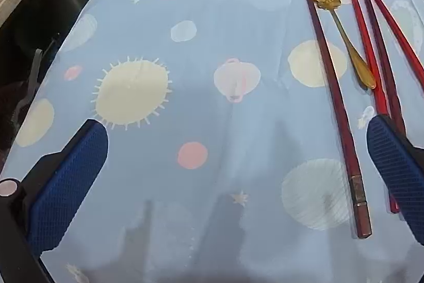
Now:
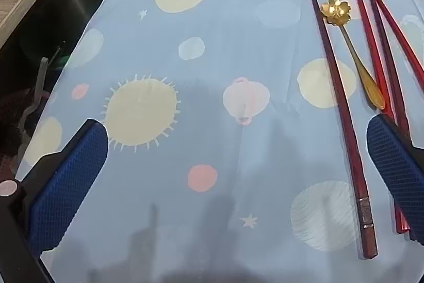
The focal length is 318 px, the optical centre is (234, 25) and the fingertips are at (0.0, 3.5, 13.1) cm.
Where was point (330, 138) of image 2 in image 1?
[321, 116]
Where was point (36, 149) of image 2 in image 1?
[27, 130]
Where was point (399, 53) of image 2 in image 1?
[390, 36]
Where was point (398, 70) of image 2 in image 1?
[389, 52]
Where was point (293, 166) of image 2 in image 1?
[284, 144]
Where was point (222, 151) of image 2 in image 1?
[213, 129]
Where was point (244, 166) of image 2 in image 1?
[235, 143]
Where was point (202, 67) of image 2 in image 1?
[194, 49]
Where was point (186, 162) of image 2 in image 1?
[177, 140]
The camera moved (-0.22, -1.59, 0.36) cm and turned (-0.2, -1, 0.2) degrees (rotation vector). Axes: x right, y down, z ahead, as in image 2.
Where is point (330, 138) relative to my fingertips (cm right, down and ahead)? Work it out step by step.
Same point in image 1: (321, 116)
Lens distortion: too large to triangulate
Depth by eye ≈ 19.9 cm
Right of the camera ≈ 6.5 cm
Down from the camera ≈ 7.7 cm
Offset = (right, down, depth) - fingertips = (6.5, 7.7, 19.9) - (0.0, 3.5, 13.1) = (6.5, 4.2, 6.8) cm
Would the fingertips close on that exact spot? no
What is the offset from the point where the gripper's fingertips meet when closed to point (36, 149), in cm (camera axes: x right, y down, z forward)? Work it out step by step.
Same point in image 1: (27, 130)
Lens distortion: too large to triangulate
Depth by eye ≈ 21.0 cm
Right of the camera ≈ -16.3 cm
Down from the camera ≈ 10.2 cm
Offset = (right, down, depth) - fingertips = (-16.3, 10.2, 21.0) - (0.0, 3.5, 13.1) = (-16.3, 6.7, 7.9) cm
Would the fingertips close on that exact spot? no
